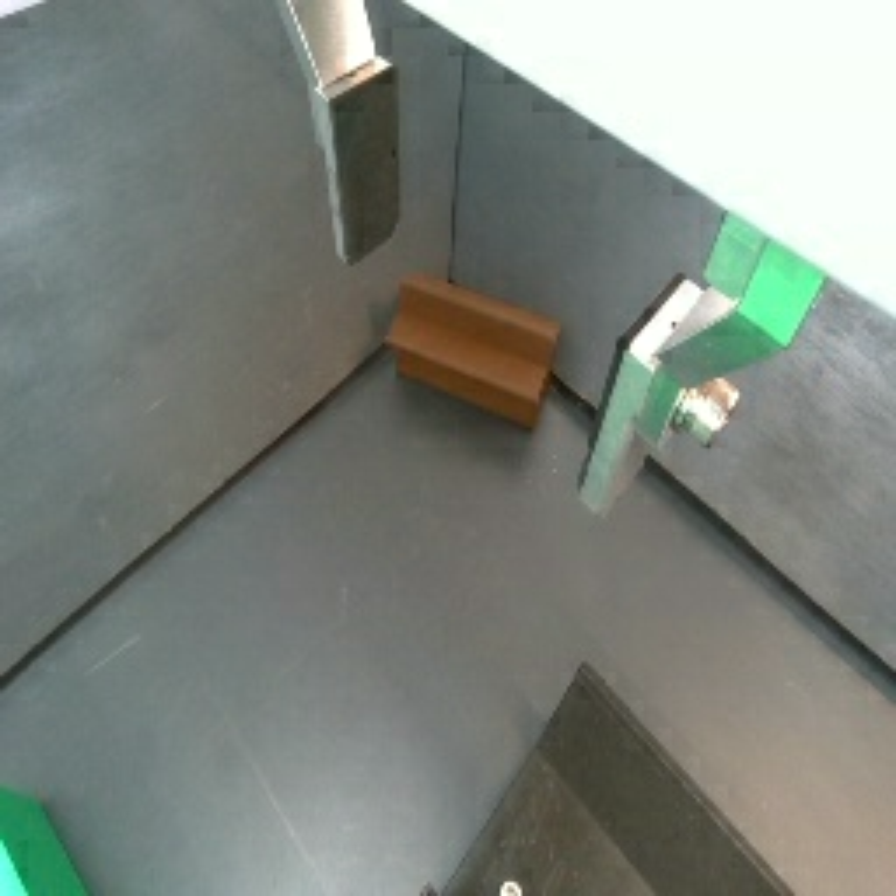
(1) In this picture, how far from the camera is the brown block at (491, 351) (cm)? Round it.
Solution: 34 cm from the camera.
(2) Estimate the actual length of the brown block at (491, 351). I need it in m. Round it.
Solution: Best guess, 0.10 m.
